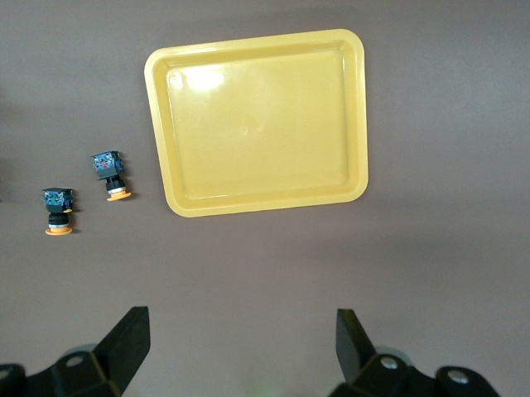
Q: The yellow tray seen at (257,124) — how far ahead of the fingertips along the approach axis? (in millimetres) A rough figure will do. Tell me briefly.
A: Still 381 mm.
Q: Looking at the wrist camera feed, what's the up/down separation between the yellow tray and the gripper's pointing line? (in millimetres) A rough figure will do. Tell me briefly.
A: Estimate: 140 mm up.
